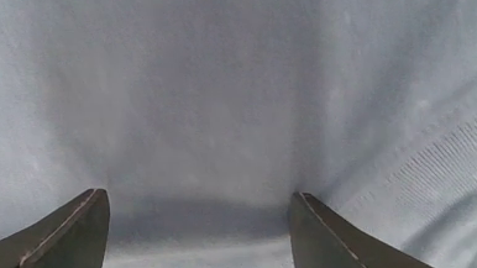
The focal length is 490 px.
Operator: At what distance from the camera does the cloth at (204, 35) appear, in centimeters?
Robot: It's about 13.6 centimeters away.
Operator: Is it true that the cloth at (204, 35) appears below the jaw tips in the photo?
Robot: No.
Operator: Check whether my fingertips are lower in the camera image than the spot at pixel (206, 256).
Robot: No.
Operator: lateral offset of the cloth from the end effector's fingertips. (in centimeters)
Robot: 0.3 centimeters right to line up with the cloth.
